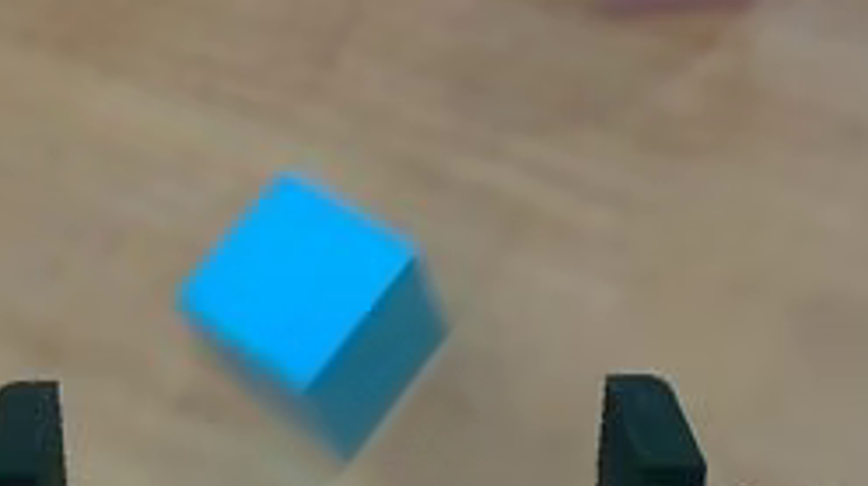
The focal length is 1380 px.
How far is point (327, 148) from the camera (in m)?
0.278
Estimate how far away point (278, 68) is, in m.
0.295
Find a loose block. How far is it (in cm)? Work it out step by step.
Location: (320, 298)
Edges: (230, 229), (414, 380)
Apparent span = √((414 − 230)² + (380 − 229)²) = 238 px
Actual span ≈ 4.2 cm
Depth = focal length × actual span / apparent span = 1380 × 4.2 / 238 = 24.4 cm
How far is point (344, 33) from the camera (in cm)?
29.6
